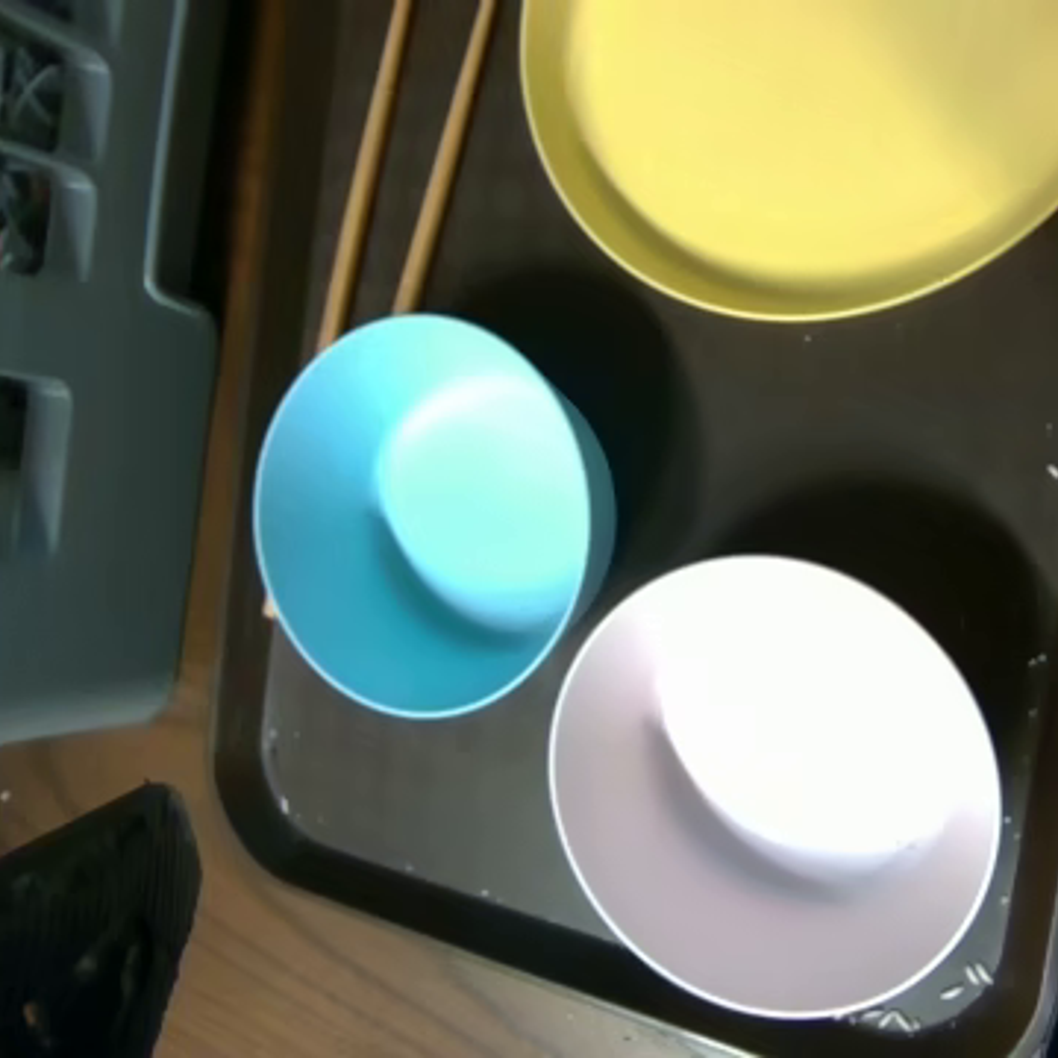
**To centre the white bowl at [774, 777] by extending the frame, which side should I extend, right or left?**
right

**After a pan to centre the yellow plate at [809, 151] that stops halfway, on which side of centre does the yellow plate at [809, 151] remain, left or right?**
right

